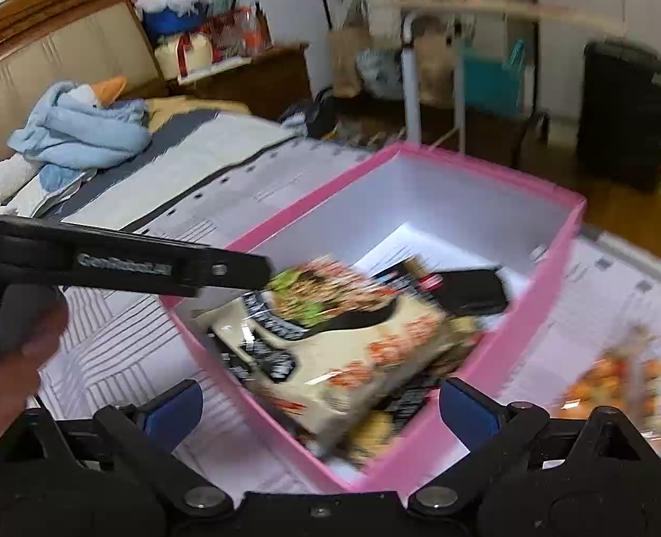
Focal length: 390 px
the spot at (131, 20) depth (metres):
0.941
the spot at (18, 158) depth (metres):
0.695
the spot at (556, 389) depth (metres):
0.263
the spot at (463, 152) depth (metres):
1.265
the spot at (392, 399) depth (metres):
0.272
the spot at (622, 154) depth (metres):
1.092
